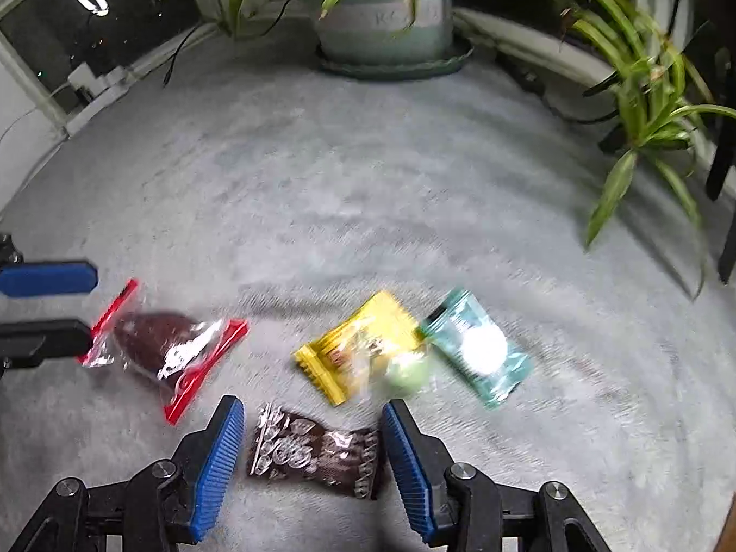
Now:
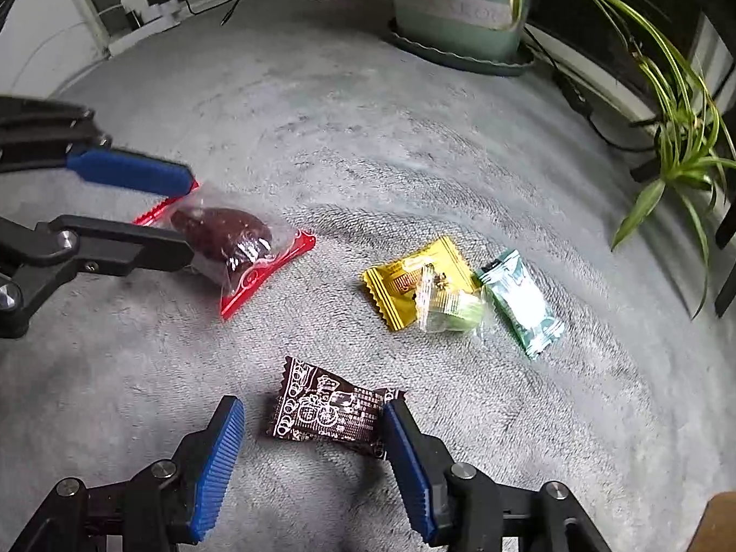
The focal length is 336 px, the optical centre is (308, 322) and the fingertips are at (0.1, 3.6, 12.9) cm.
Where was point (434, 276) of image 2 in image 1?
[369, 341]
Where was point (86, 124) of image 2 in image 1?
[7, 247]
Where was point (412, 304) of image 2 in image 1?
[350, 375]
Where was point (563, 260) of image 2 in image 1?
[526, 283]
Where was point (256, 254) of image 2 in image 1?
[186, 358]
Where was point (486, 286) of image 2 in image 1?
[431, 338]
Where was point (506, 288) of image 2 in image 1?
[456, 335]
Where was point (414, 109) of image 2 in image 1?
[345, 145]
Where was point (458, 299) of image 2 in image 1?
[399, 360]
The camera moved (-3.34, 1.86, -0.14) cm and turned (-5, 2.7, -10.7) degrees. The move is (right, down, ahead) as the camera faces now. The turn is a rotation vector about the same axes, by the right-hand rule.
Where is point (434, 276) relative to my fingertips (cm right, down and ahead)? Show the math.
Match in image 1: (369, 341)
Lens distortion: small
With the camera's turn undone = (369, 341) rotated by (5, -2.7, 10.7) degrees = (351, 321)
Disparity in x = 351 − 434 = -83 px
Pixels from centre = 351 − 308 = 43 px
Depth = (focal length × move right − pixels from centre × move ahead) / disparity = (336 × (-3.34) − 43 × (-0.14)) / (-83) = (-1122.24 − (-6.02)) / (-83) = -1116.22 / (-83) = 13.4 cm
Right of the camera ≈ 5.3 cm
Down from the camera ≈ -2.0 cm
From the fingertips = (right, down, depth) − fingertips = (5.3, -2.0, 13.4) − (0.1, 3.6, 12.9) = (5.2, -5.6, 0.5) cm
Would the fingertips close on that exact spot? no
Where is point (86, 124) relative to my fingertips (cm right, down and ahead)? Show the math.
Match in image 1: (7, 247)
Lens distortion: too large to triangulate
Depth ≈ 12.5 cm
Right of the camera ≈ -11.8 cm
Down from the camera ≈ -10.5 cm
From the fingertips = (right, down, depth) − fingertips = (-11.8, -10.5, 12.5) − (0.1, 3.6, 12.9) = (-11.9, -14.1, -0.4) cm
Would the fingertips close on that exact spot? no
